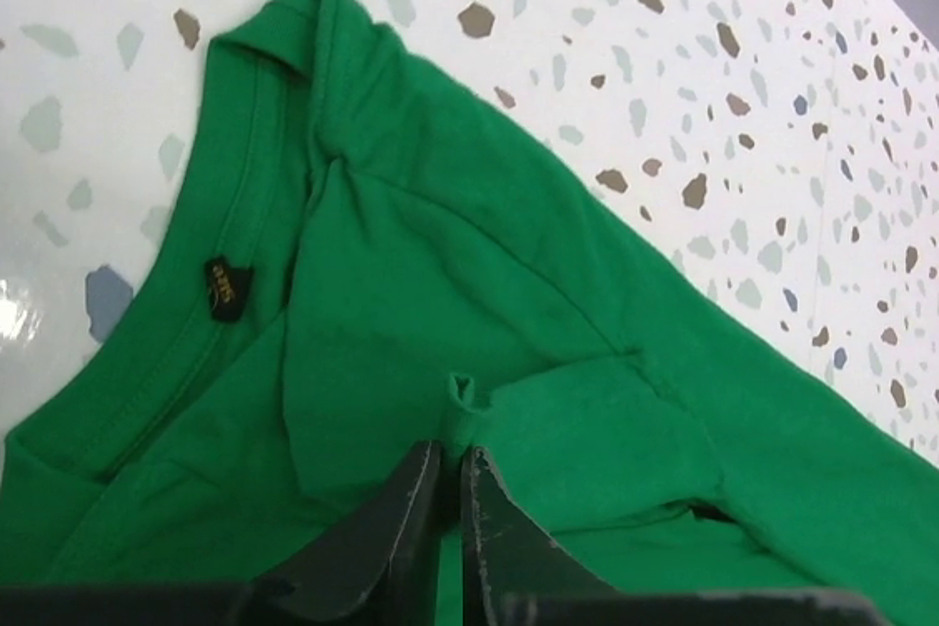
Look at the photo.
Question: If only the right half of the picture were kept, would the collar at (177, 280) be cropped out?
Answer: Yes

Question: Turning the picture 90 degrees anticlockwise into portrait, which half would hold the small dark label at (223, 285), the bottom or top?
Answer: Bottom

